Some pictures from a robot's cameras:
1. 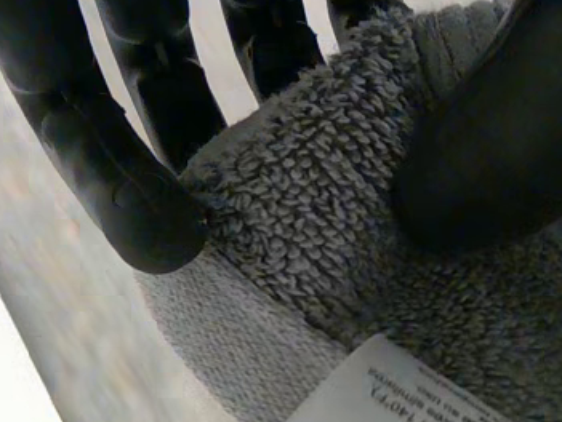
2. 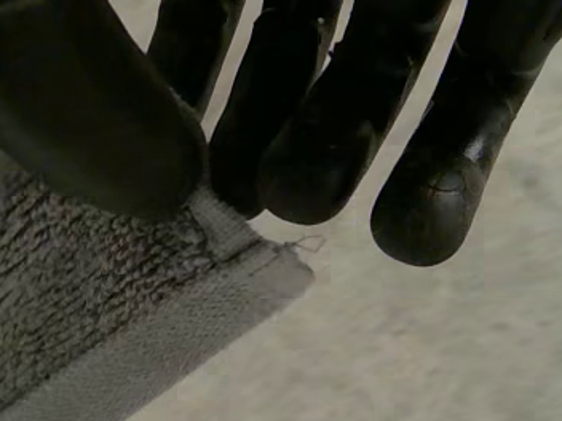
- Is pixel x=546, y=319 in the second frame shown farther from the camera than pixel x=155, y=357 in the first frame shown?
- no
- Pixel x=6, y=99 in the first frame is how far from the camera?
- 77.2 centimetres
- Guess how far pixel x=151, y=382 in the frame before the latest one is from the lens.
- 70.9 centimetres
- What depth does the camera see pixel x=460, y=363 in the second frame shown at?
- 62.8 centimetres
